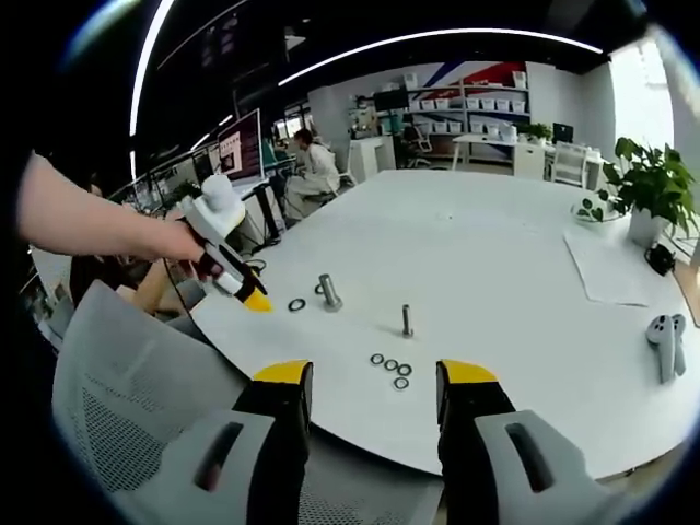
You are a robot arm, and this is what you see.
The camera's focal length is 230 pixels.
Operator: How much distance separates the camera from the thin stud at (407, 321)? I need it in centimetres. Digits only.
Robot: 31
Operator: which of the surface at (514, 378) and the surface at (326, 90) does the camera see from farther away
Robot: surface at (326, 90)
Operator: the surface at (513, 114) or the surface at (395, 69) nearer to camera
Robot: surface at (513, 114)
